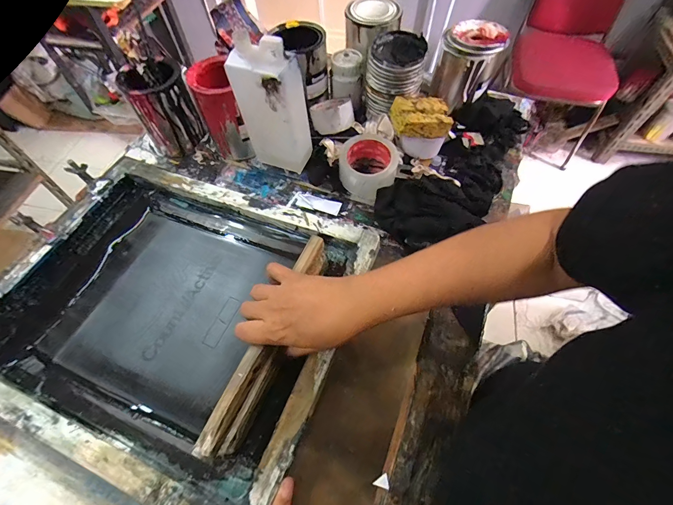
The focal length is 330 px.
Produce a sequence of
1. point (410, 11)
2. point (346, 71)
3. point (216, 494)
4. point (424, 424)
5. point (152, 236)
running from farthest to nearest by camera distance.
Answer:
point (410, 11), point (346, 71), point (152, 236), point (424, 424), point (216, 494)

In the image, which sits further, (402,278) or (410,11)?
(410,11)

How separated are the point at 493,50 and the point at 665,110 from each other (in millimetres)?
1637

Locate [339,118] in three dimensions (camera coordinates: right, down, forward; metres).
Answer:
(0.006, -0.252, 0.618)

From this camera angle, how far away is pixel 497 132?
657 mm

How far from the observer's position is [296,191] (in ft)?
2.017

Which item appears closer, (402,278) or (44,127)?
(402,278)

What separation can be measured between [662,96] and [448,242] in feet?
6.058

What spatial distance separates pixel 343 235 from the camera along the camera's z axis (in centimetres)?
50.9

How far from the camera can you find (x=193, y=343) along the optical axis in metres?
0.464

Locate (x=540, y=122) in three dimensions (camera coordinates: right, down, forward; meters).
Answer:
(1.165, -0.744, 1.877)

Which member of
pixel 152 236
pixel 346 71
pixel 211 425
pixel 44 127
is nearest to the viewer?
pixel 211 425

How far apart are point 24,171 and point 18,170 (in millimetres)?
17

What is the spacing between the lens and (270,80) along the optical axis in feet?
1.523

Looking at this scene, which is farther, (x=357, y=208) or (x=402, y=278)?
(x=357, y=208)

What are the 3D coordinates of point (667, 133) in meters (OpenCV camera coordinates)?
(1.628, -0.586, 1.619)

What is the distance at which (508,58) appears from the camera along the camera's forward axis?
159.9cm

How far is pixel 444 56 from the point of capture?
621 mm

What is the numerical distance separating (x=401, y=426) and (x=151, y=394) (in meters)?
0.328

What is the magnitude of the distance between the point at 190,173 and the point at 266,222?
226mm

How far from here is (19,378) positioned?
0.455 metres

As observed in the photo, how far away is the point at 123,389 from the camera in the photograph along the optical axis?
1.437 feet

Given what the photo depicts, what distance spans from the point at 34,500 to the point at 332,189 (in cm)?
57.8
